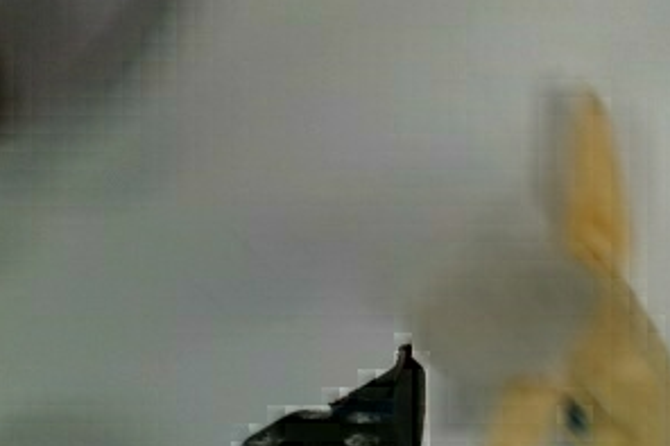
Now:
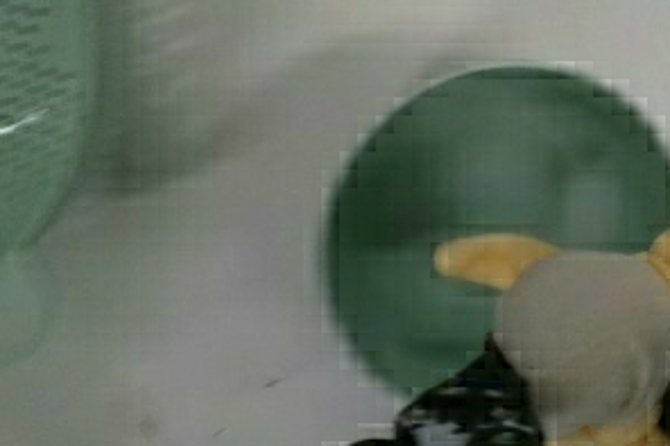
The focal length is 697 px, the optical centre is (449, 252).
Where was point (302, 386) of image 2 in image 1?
out of view
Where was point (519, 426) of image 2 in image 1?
on the gripper
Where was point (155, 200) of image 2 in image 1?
out of view
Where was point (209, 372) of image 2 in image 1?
out of view
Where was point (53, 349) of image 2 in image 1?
out of view
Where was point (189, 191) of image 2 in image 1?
out of view
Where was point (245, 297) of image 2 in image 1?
out of view
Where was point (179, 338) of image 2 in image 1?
out of view
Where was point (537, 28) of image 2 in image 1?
out of view
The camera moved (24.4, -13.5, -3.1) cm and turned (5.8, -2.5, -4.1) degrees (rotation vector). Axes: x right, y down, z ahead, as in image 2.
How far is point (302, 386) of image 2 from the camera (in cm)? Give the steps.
Same point in image 1: out of view, so can't triangulate
Depth ≈ 29.2 cm
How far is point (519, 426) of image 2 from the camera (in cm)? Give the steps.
Same point in image 1: it moves with the camera, so can't triangulate
Depth ≈ 11.8 cm
